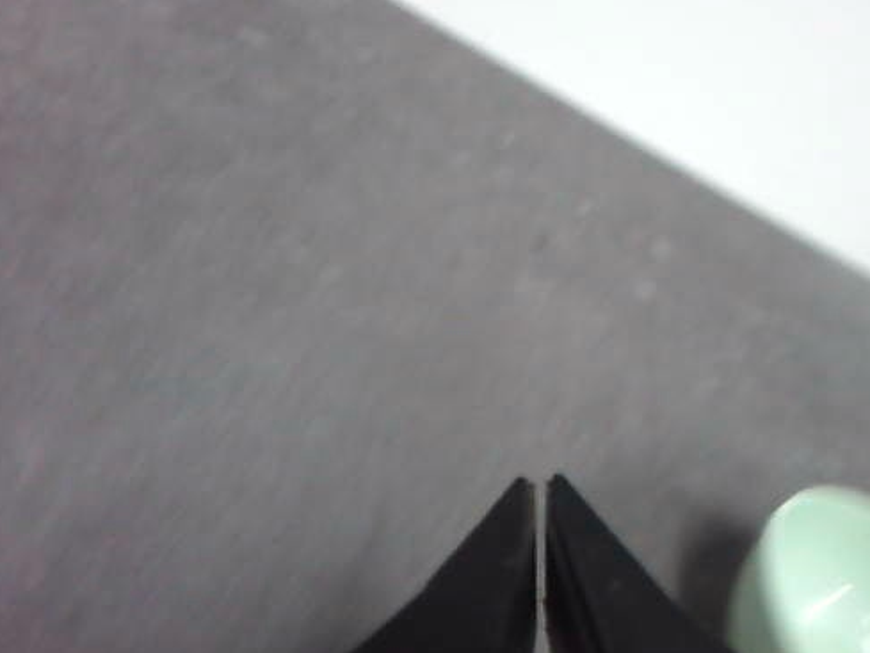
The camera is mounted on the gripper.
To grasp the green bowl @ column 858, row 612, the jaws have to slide right.
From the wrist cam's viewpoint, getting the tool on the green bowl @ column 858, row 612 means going down.
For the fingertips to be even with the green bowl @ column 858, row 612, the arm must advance seventeen centimetres.
